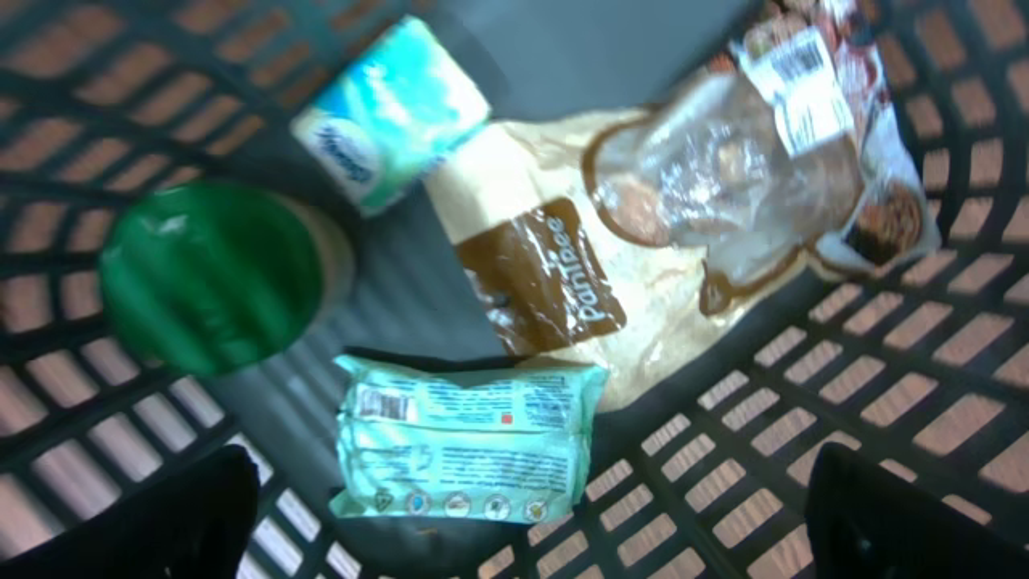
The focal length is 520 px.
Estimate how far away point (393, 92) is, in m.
0.226
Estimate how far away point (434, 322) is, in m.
0.267
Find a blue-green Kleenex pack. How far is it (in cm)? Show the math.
Pixel: (462, 444)
Edges: (340, 436), (589, 445)
Span in the image = √((589 - 340)² + (445 - 436)²) = 249 px
Real span ≈ 12.1 cm
Depth = focal length · real span / span in the image = 520 · 12.1 / 249 = 25.3 cm
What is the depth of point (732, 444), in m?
0.223
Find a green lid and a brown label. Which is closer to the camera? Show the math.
Green lid: at (209, 259), depth ≈ 17.1 cm
Brown label: at (537, 279), depth ≈ 25.4 cm
Depths: 17.1 < 25.4
Closer: green lid
